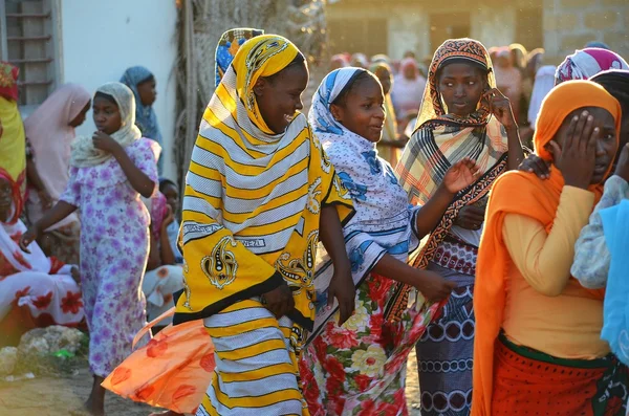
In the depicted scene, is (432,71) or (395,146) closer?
(432,71)

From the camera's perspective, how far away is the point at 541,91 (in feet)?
51.6

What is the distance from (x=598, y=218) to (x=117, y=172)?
410cm

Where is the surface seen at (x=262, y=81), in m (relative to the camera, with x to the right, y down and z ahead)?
(-0.21, -0.51, 4.61)

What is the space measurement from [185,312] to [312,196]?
0.72 m

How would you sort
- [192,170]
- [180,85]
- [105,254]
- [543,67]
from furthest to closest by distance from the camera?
[543,67] → [180,85] → [105,254] → [192,170]

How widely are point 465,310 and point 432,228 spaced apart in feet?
1.47

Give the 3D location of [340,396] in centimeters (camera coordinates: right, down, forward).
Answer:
(12, 85, 513)

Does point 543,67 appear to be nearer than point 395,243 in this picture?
No

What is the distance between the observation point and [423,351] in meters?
5.45

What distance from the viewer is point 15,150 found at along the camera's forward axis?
8.96m

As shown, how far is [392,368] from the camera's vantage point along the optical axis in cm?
513

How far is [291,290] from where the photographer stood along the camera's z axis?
4648mm

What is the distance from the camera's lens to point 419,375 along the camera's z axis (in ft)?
17.9

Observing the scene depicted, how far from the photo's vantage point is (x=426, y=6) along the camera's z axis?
38781 mm

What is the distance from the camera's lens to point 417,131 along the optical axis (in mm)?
5598

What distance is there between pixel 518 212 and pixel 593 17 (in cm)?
1608

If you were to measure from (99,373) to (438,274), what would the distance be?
2568 mm

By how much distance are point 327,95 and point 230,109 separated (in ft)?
2.29

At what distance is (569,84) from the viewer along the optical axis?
148 inches

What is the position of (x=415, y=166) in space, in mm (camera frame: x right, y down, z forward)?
(494, -205, 5574)

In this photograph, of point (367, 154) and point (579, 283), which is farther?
point (367, 154)

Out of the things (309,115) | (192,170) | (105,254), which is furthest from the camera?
(105,254)
